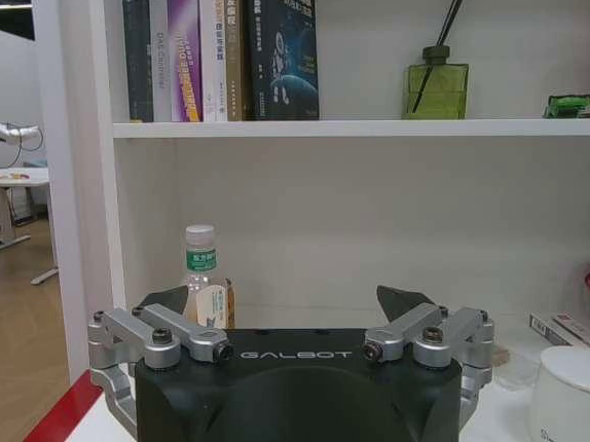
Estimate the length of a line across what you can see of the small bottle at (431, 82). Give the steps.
Actual span ≈ 9.1 cm
Edges: (407, 81), (466, 84)
Span in pixels = sqrt((466 - 407)^2 + (84 - 81)^2) = 59 px
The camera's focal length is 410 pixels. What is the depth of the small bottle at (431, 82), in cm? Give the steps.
Depth = focal length * actual span / span in pixels = 410 * 9.1 / 59 = 63.2 cm
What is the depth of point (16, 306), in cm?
256.0
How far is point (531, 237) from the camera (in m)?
0.700
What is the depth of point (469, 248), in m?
0.716
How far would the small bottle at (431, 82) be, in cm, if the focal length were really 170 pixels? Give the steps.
Depth = focal length * actual span / span in pixels = 170 * 9.1 / 59 = 26.2 cm
